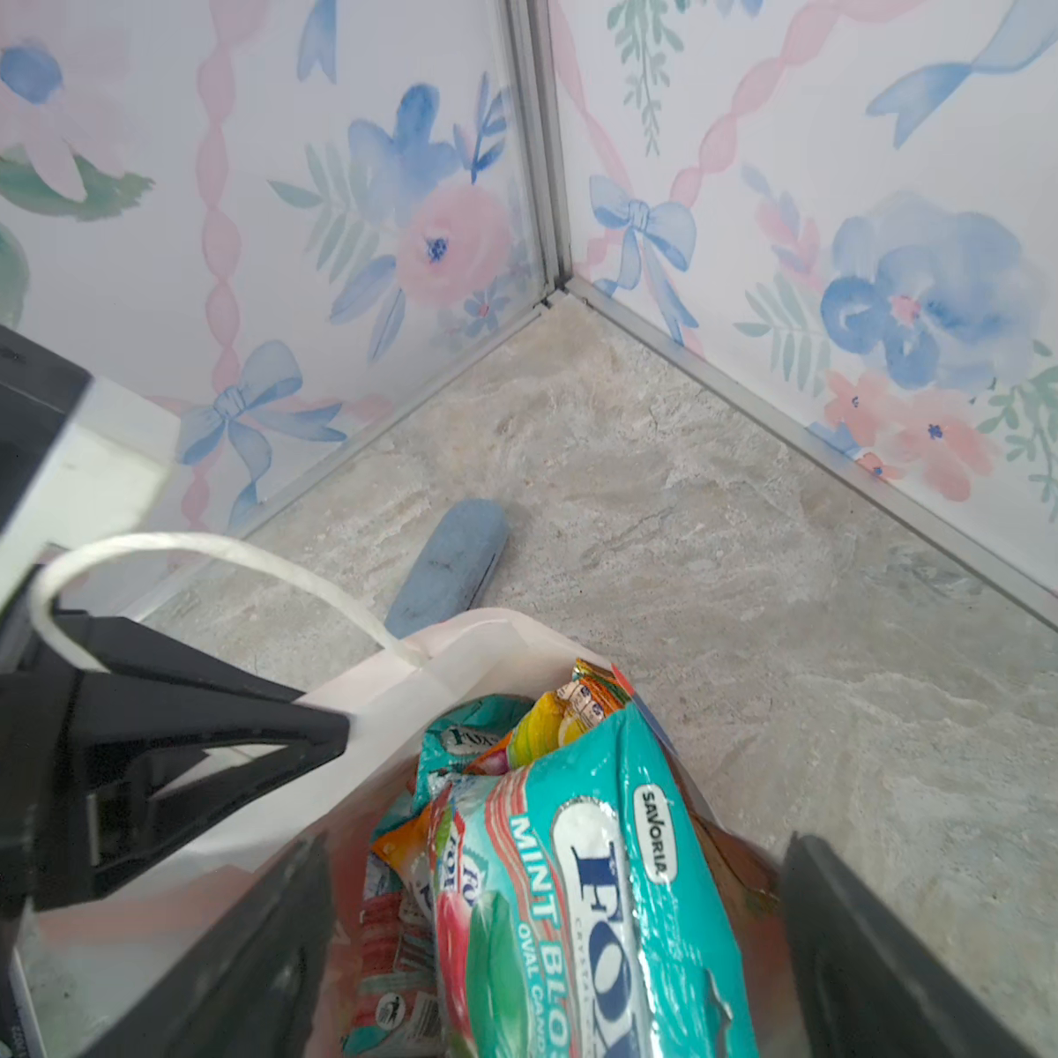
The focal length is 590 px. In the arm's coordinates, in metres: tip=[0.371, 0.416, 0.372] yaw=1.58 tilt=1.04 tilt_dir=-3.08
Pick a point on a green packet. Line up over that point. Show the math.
Green packet: pixel (589, 953)
Going straight down, the gripper lands at: (583, 898)
Gap right in the picture ≈ 0.002 m
Gap up in the picture ≈ -0.013 m
Picture right, in the arm's axes = (cos(yaw), sin(yaw)) = (cos(1.58), sin(1.58)) = (-0.009, 1.000)
Picture up, in the arm's axes = (-sin(yaw), cos(yaw)) = (-1.000, -0.009)
Move = gap right * picture right + gap up * picture up = 0.002 * (-0.009, 1.000) + (-0.013) * (-1.000, -0.009) = (0.013, 0.002) m
Goal = tip + move = (0.371, 0.416) + (0.013, 0.002) = (0.384, 0.418) m
Distance to move = sqrt(0.013^2 + 0.002^2) = 0.013 m
Lined up already (within 0.02 m)? 0.013 < 0.02, so yes
